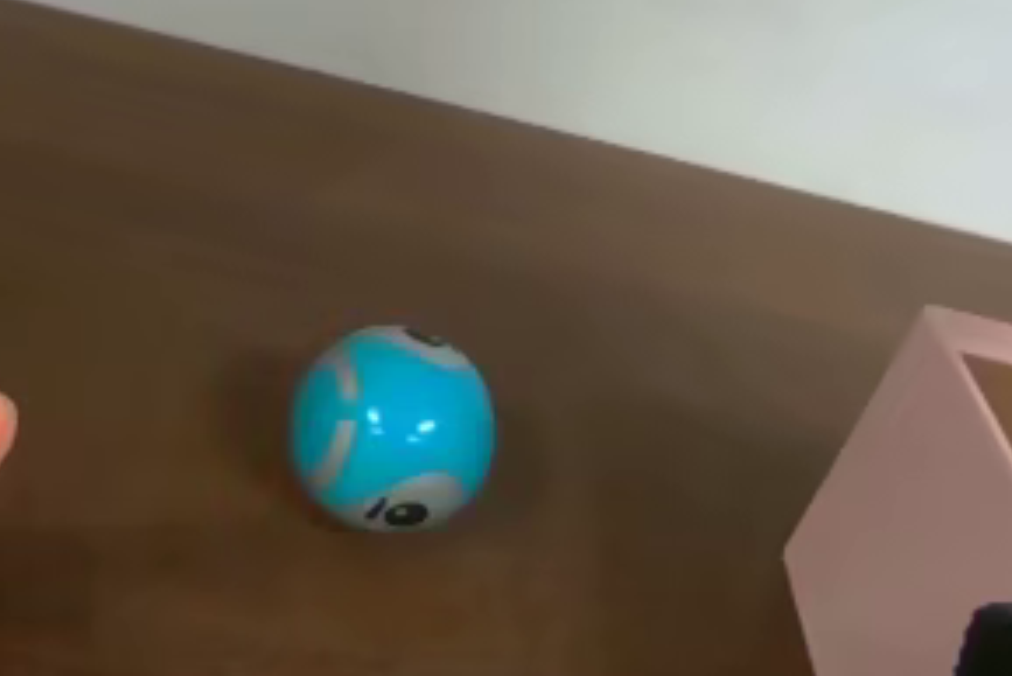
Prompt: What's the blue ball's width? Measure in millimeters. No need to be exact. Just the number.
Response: 57

